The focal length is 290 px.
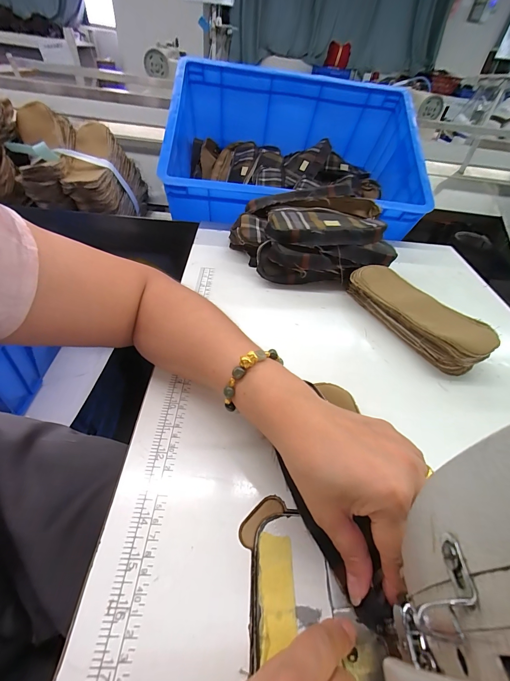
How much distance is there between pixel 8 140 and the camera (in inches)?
21.05

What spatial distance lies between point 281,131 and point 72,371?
2.582ft

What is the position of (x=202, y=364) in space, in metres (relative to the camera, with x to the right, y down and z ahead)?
(-0.049, 0.022, 0.267)

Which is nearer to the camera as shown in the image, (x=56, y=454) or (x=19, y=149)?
(x=56, y=454)

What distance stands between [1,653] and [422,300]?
59.4 cm

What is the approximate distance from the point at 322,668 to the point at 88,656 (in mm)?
137

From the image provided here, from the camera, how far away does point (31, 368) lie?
639mm

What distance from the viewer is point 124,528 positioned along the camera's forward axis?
0.713 feet

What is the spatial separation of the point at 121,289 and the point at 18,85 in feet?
3.10

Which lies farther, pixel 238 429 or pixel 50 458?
pixel 50 458

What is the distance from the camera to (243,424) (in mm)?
287

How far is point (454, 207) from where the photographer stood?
79.1 centimetres

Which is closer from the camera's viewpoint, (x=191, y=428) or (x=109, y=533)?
(x=109, y=533)

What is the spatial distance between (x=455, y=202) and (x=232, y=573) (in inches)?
39.65

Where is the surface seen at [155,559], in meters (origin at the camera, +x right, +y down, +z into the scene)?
(-0.071, 0.156, 0.207)

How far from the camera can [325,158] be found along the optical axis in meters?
0.71

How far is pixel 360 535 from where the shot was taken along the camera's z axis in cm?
20.3

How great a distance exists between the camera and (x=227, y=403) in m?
0.25

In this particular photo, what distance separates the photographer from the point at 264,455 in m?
0.27

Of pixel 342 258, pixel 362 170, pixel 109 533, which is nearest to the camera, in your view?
pixel 109 533

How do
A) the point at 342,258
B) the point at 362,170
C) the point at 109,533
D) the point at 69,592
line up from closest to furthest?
the point at 109,533
the point at 69,592
the point at 342,258
the point at 362,170

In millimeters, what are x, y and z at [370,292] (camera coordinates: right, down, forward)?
(161, -67, 406)

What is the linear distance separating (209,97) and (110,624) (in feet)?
2.91
